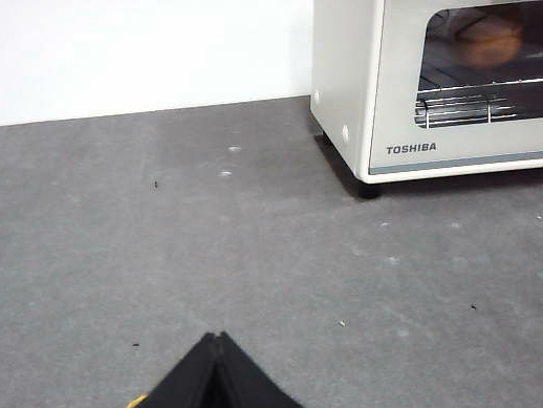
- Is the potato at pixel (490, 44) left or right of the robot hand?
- Right
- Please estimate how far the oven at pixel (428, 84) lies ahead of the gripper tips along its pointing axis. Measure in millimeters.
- About 285 millimeters
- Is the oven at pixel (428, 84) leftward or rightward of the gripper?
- Right
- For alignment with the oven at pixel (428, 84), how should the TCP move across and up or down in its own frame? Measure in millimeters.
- Right: 162 millimeters; up: 63 millimeters
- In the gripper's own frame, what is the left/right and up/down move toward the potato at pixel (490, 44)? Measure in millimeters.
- Right: 203 millimeters; up: 92 millimeters
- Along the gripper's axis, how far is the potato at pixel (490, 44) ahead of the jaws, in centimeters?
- About 28 centimeters
